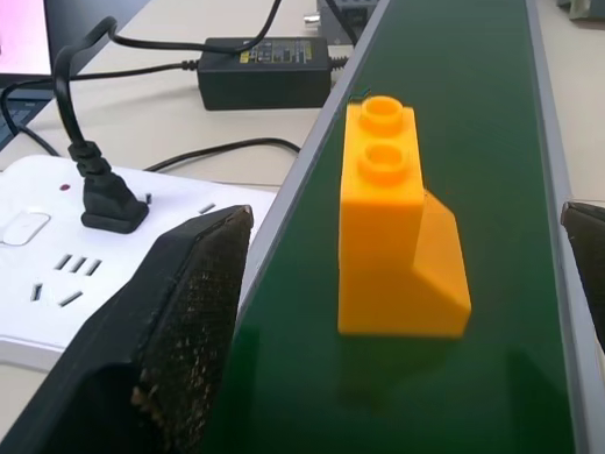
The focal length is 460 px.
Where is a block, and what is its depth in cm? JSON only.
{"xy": [397, 225], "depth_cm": 9.1}
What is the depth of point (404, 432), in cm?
9.7
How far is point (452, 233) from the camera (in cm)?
11.7
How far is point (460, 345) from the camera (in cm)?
11.3
